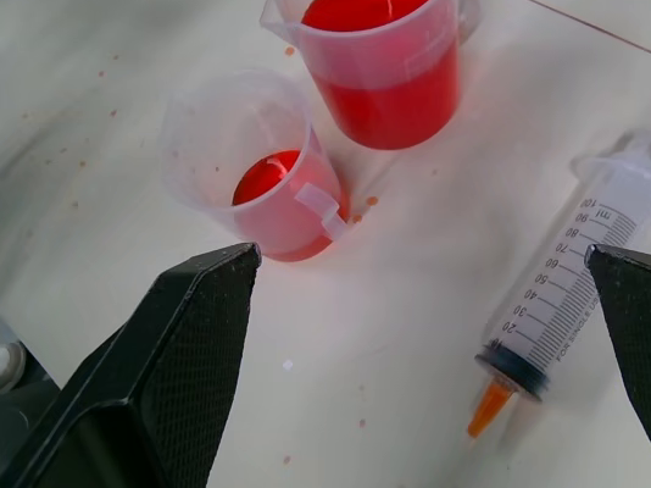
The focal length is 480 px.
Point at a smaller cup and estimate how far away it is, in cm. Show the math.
Location: (248, 116)
Opposite edges: (208, 81), (287, 260)
Apparent span = √((287 - 208)² + (260 - 81)²) = 196 px
True span ≈ 10.3 cm
Depth = focal length · true span / apparent span = 480 · 10.3 / 196 = 25.2 cm
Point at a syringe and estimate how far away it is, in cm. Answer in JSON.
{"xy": [629, 189], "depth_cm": 24.7}
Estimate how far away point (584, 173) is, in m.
0.278
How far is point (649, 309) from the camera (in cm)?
8.0
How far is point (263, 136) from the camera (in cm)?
27.1
